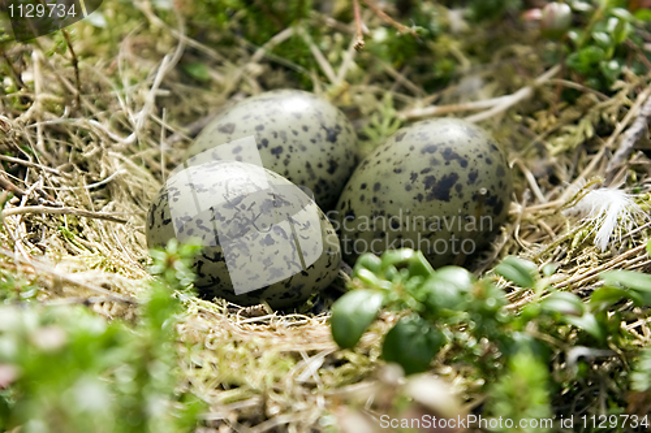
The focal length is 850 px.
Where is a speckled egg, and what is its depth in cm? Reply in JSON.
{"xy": [245, 232], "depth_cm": 22.5}
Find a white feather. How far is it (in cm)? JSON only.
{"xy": [608, 213], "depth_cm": 22.9}
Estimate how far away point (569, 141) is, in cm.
27.8
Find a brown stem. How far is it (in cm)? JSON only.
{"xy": [74, 65], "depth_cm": 25.5}
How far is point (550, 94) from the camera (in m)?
0.294
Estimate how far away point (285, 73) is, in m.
0.310
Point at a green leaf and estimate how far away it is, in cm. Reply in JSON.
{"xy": [412, 343], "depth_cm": 18.6}
